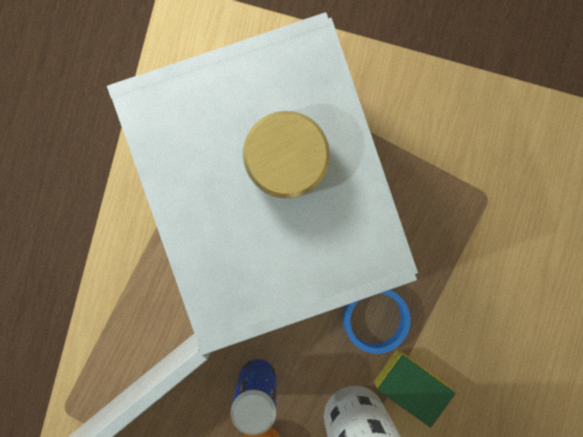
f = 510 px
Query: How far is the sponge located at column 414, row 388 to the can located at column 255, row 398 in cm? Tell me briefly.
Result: Roughly 23.6 cm.
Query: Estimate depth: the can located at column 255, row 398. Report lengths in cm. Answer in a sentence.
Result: The can located at column 255, row 398 sits about 59.1 cm away.
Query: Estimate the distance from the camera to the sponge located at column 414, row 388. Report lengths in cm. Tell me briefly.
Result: It's roughly 69.7 cm from the lens.
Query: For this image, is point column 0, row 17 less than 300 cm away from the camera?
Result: yes
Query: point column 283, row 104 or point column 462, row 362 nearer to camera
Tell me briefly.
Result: Point column 283, row 104 is closest.
